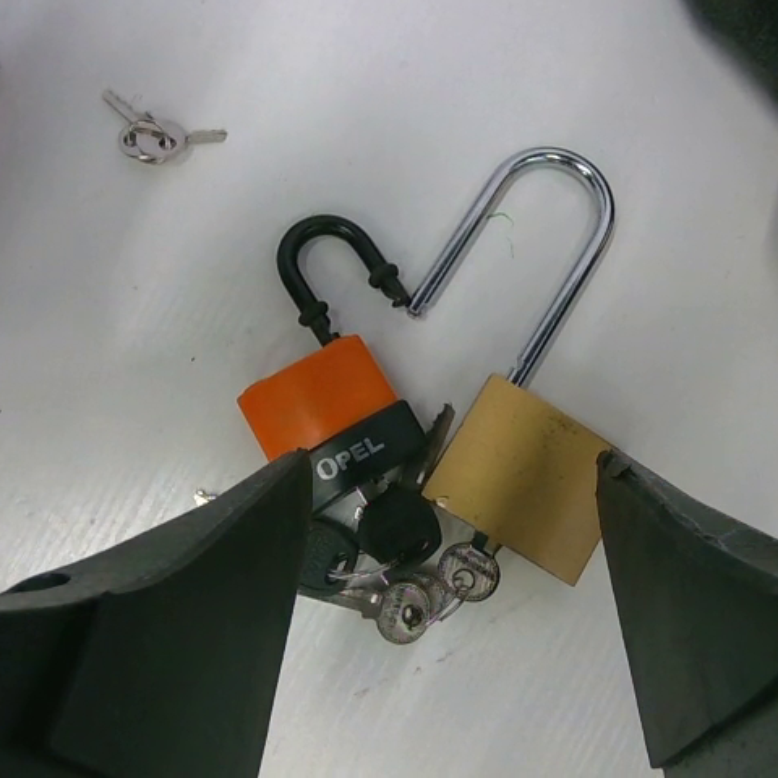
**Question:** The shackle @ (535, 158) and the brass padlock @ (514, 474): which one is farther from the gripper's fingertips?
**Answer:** The shackle

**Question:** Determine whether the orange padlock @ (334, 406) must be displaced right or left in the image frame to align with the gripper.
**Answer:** Right

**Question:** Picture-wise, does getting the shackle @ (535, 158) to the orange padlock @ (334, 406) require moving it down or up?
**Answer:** Down

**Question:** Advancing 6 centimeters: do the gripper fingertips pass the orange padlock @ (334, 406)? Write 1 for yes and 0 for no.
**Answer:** 1

